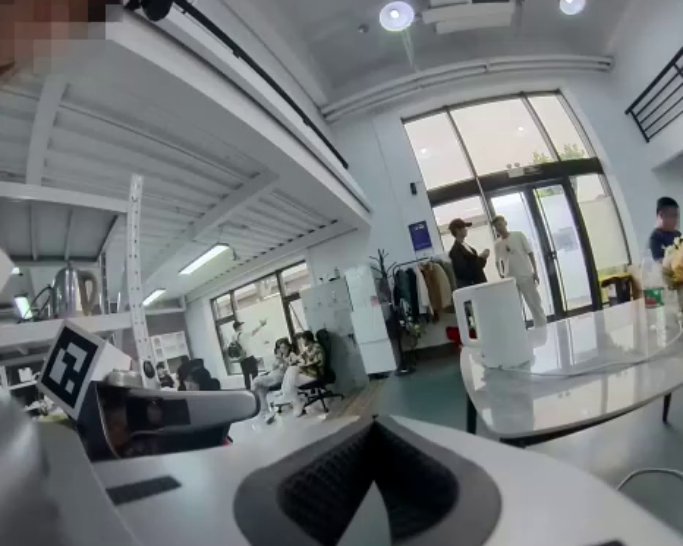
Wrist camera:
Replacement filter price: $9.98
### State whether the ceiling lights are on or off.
The ceiling lights are on.

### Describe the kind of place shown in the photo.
It is a bright, high-ceilinged indoor workspace with large windows, tables and several people.

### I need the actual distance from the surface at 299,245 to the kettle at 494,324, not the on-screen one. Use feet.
13.7

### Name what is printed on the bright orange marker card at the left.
The marker card at the left is not orange; it is black and white, with a blocky square pattern.

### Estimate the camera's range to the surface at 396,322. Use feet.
10.5

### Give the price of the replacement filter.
The replacement filter costs $9.98.

